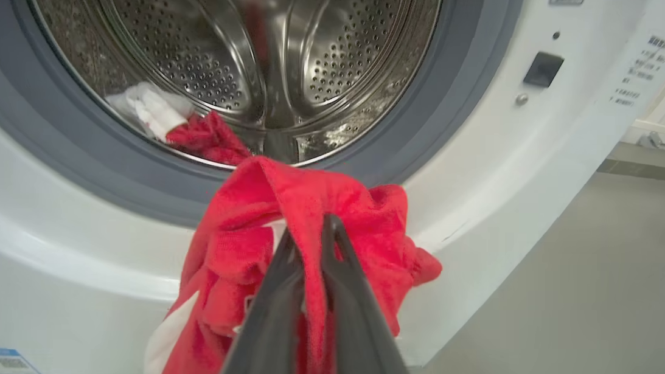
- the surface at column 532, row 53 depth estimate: 8 inches.
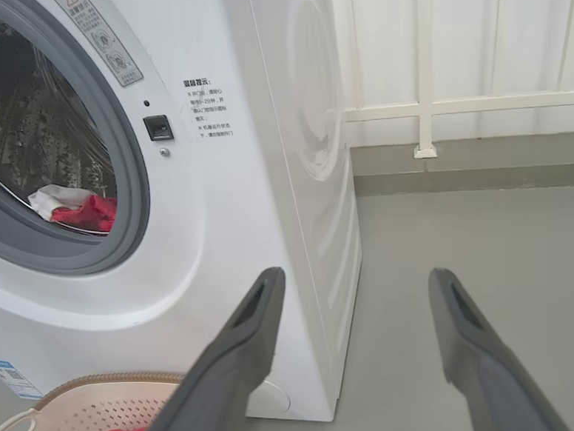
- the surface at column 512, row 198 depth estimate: 39 inches.
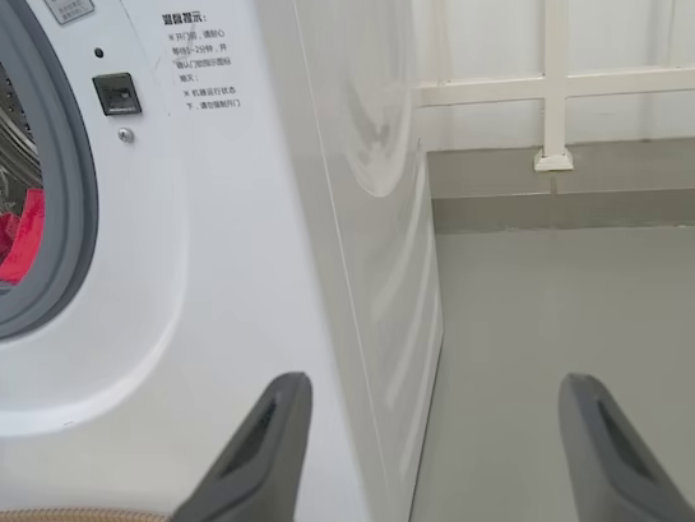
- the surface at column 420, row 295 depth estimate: 29 inches.
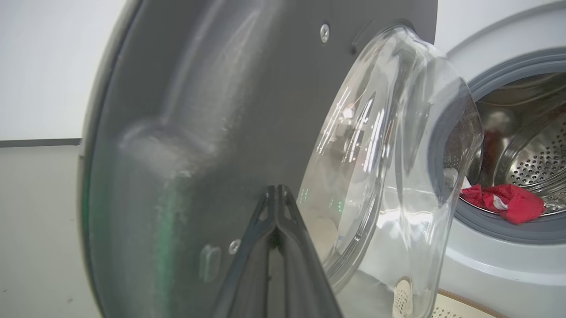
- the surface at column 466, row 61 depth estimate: 14 inches.
